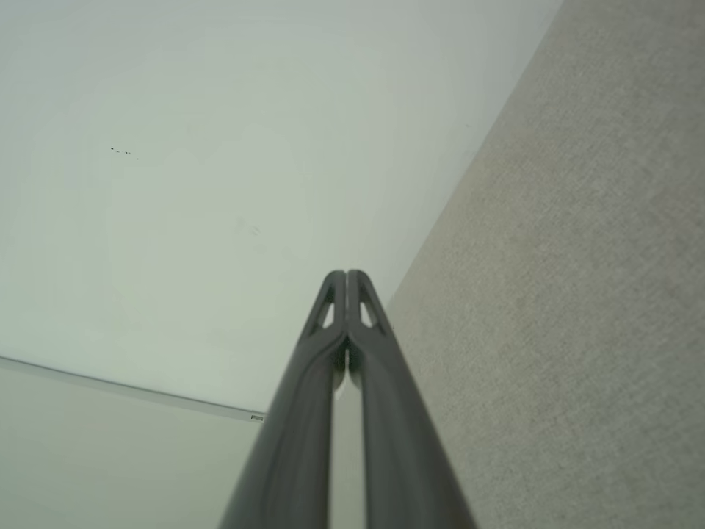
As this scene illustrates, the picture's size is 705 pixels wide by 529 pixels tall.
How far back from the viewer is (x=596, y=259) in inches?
7.43

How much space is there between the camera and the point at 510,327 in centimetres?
24.2

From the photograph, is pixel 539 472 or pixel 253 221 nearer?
pixel 539 472

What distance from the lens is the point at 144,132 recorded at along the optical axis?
57.6 centimetres

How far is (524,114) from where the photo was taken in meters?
0.302

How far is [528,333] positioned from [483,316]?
0.053 meters

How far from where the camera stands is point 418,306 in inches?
16.34

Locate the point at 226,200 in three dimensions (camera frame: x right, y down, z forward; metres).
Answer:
(-0.230, -0.117, 0.649)

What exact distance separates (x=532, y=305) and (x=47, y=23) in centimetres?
68.7

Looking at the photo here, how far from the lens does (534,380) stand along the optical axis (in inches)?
8.18

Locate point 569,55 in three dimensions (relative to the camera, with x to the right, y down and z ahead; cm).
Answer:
(15.9, -15.4, 26.0)

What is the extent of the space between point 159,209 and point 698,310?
0.735 meters

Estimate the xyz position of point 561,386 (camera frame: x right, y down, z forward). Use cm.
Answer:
(11.0, 6.4, 19.0)

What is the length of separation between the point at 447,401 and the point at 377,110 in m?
0.429

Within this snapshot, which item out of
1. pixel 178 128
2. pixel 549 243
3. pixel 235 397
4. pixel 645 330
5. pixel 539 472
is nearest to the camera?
pixel 645 330

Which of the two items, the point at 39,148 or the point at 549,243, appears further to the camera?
the point at 39,148

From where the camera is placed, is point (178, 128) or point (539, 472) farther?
point (178, 128)

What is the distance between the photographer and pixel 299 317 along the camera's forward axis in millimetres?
820

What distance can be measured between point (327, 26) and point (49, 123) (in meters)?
0.475

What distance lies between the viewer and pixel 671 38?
176 mm

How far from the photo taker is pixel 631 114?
0.626 feet

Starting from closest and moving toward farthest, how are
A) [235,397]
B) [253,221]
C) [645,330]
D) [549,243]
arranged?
1. [645,330]
2. [549,243]
3. [253,221]
4. [235,397]

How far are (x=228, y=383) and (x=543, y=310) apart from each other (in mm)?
944
